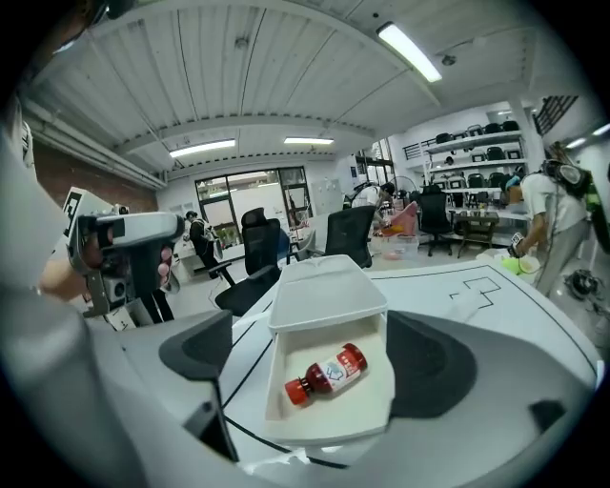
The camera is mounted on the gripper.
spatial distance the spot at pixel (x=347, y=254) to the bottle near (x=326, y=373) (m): 1.15
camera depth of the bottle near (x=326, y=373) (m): 0.13
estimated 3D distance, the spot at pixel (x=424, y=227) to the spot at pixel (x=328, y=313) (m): 2.70
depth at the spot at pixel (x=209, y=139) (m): 2.24
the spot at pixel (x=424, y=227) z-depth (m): 2.00
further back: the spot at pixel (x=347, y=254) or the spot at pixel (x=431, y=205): spot at pixel (x=431, y=205)
